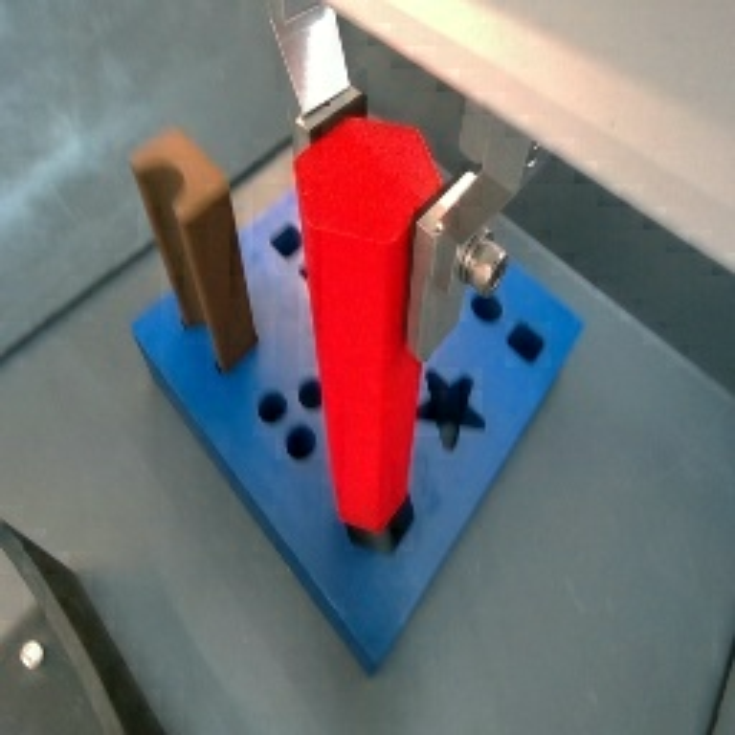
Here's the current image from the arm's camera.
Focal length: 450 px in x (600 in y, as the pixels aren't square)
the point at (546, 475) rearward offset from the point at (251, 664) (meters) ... 0.059
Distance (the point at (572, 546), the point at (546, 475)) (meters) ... 0.040
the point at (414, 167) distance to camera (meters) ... 0.122
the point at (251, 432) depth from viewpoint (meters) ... 0.275
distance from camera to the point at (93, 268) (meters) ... 0.372
